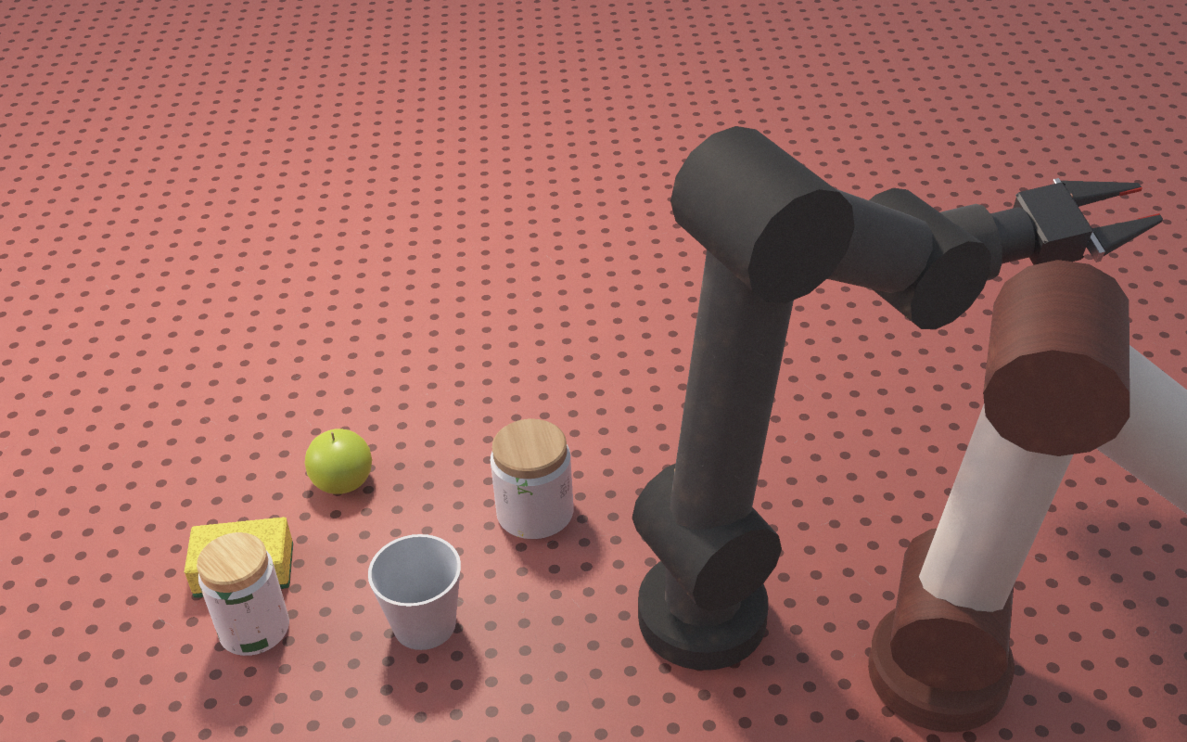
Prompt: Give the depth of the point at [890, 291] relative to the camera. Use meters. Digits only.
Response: 1.17

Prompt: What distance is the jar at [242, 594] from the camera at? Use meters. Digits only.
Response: 1.18

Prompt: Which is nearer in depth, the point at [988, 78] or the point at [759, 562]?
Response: point at [759, 562]

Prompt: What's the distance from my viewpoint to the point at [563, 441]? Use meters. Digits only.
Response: 1.30

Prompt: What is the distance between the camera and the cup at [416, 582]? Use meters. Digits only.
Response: 1.26

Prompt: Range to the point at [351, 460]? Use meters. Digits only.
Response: 1.36

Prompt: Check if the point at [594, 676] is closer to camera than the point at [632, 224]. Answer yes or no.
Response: yes

